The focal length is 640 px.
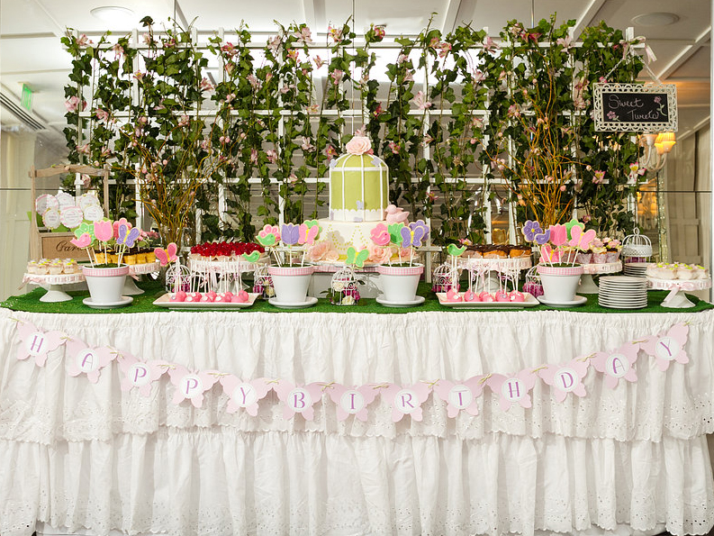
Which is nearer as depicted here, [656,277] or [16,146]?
[656,277]

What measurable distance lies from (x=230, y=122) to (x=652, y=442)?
2553 millimetres

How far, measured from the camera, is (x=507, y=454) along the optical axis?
247cm

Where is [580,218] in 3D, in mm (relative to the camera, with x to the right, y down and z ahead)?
(1250, -277, 3575)

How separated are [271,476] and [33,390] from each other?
0.99 meters

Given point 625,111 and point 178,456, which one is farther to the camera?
point 625,111

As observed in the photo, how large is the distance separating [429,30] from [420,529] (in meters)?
2.70

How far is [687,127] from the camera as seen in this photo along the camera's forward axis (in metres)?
3.56

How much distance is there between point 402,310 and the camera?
2.51m

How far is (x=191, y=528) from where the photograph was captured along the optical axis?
249 centimetres

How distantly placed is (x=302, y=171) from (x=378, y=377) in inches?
56.4

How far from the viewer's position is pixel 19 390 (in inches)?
96.8

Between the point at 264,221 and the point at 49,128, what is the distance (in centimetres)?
134

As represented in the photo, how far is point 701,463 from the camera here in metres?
2.47

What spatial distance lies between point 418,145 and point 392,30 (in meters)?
0.74

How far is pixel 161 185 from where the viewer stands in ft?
11.3

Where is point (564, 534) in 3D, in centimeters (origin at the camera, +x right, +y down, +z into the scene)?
(81, 105, 251)

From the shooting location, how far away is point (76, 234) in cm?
262

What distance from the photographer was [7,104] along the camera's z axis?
344 cm

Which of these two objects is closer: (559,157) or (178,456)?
(178,456)

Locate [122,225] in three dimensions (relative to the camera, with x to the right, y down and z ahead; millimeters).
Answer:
(-987, -178, 2674)
